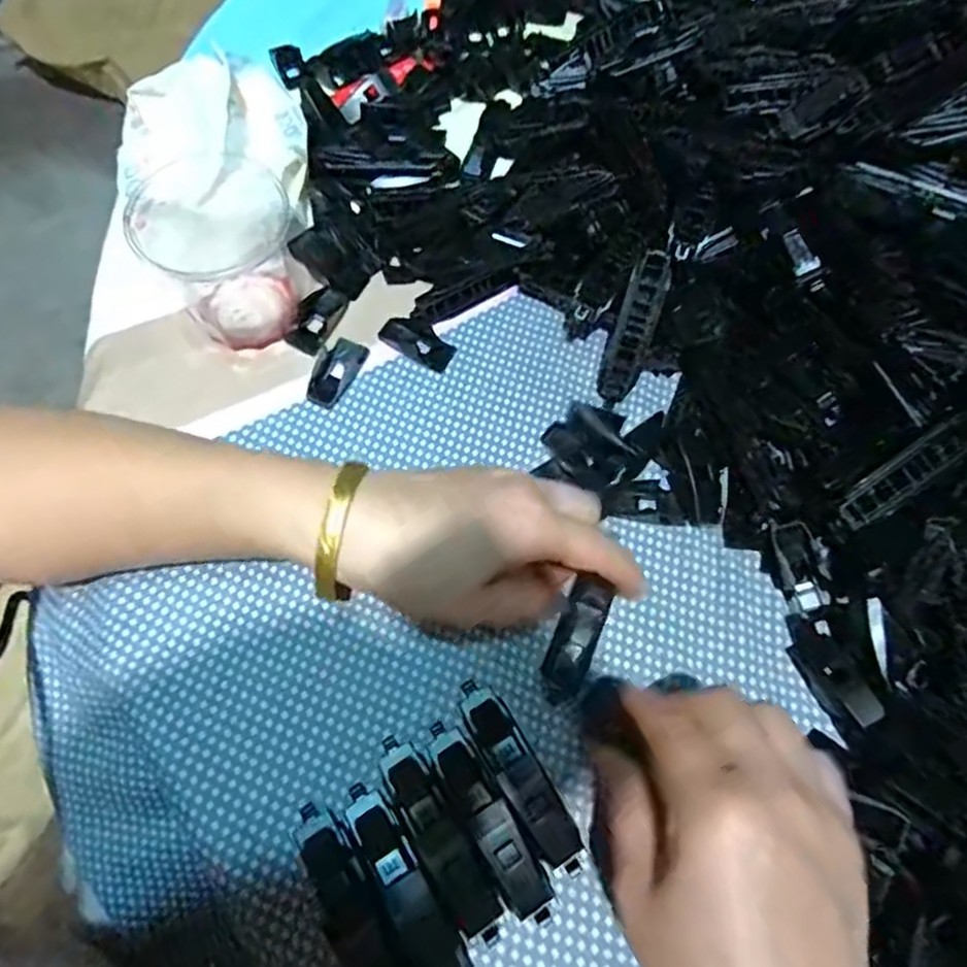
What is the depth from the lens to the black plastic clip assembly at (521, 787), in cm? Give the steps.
Opposite edges: (465, 682), (579, 871)
Physical span across the view ≈ 9.0 cm
Apparent span = √((579 − 465)² + (871 − 682)²) = 221 px
Focal length ≈ 670 px
Distance from the camera = focal length × physical span / apparent span = 670 × 9.0 / 221 = 27.3 cm
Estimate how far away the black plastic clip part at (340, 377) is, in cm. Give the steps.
Opposite edges: (350, 340), (317, 406)
Physical span across the view ≈ 3.9 cm
Apparent span = √((350 − 317)² + (406 − 340)²) = 74 px
Distance from the camera = focal length × physical span / apparent span = 670 × 3.9 / 74 = 35.3 cm
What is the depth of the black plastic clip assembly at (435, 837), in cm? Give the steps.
Opposite edges: (386, 738), (490, 937)
Physical span across the view ≈ 8.9 cm
Apparent span = √((490 − 386)² + (937 − 738)²) = 225 px
Distance from the camera = focal length × physical span / apparent span = 670 × 8.9 / 225 = 26.5 cm
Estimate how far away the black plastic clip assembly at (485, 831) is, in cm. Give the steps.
Opposite edges: (432, 727), (541, 914)
Physical span across the view ≈ 8.5 cm
Apparent span = √((541 − 432)² + (914 − 727)²) = 216 px
Distance from the camera = focal length × physical span / apparent span = 670 × 8.5 / 216 = 26.4 cm
